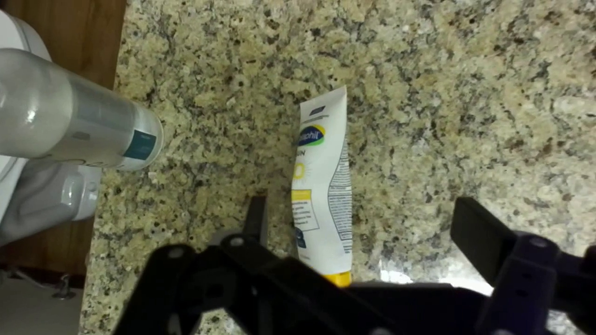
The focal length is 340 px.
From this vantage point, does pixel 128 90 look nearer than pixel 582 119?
No

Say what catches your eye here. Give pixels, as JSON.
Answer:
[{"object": "yellow lid", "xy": [340, 279]}, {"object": "transparent bottle", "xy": [97, 116]}]

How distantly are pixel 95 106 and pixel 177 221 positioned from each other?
0.413 ft

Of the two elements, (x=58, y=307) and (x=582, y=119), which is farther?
(x=58, y=307)

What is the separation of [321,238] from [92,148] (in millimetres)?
156

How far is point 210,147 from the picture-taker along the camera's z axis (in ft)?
0.967

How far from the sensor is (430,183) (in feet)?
0.886

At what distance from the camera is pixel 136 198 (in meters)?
0.299

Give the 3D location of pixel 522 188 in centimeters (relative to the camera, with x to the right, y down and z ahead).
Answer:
(17.2, 1.5, 26.2)

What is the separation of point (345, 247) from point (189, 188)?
0.466 feet

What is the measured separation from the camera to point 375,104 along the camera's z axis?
0.920 feet

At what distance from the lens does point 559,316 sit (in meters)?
0.252

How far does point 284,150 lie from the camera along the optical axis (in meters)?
0.287

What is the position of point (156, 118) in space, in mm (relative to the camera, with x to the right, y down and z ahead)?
(-121, -43, 292)

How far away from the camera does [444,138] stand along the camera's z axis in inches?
10.69

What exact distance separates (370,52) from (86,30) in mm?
1382

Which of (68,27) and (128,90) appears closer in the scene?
(128,90)

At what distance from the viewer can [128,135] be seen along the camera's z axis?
9.22 inches
